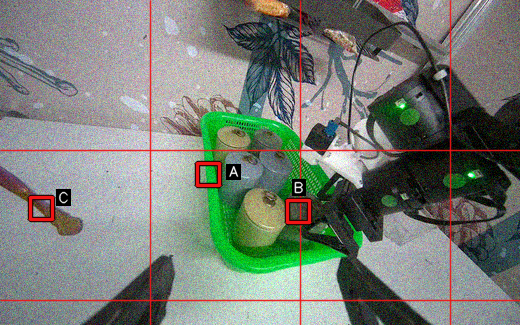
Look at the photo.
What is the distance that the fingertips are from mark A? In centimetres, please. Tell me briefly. 22.2 centimeters.
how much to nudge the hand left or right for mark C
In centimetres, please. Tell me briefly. 32.7 centimeters left, approximately.
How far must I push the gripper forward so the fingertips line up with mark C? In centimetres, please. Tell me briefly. Estimated 15.3 centimeters.
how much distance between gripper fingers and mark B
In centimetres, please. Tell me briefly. 23.2 centimeters.
